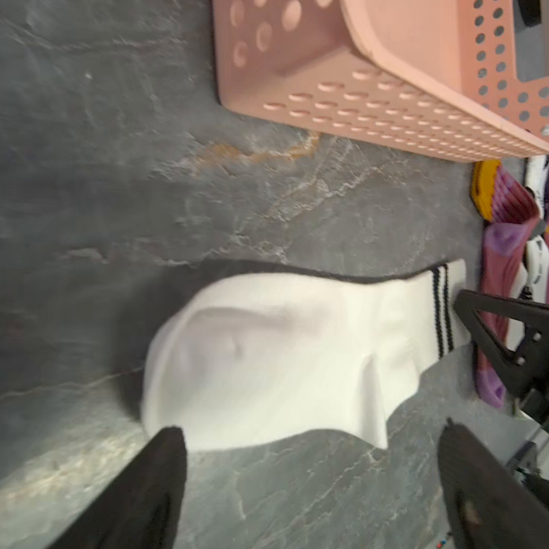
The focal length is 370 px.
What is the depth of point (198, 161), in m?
0.154
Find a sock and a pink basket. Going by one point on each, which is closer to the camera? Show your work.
Sock: at (285, 355), depth: about 17.7 cm
Pink basket: at (364, 14), depth: about 9.8 cm
Depths: 9.8 < 17.7
Closer: pink basket
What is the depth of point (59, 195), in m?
0.118
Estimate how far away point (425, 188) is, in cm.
30.0
